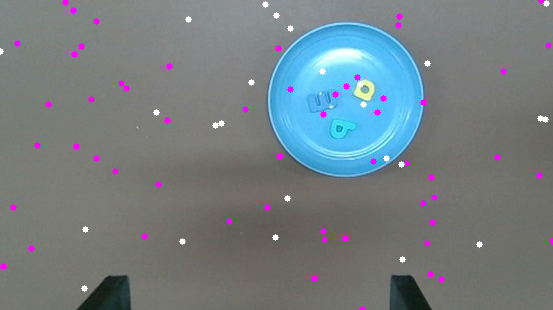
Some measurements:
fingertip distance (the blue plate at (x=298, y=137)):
41.9 centimeters.
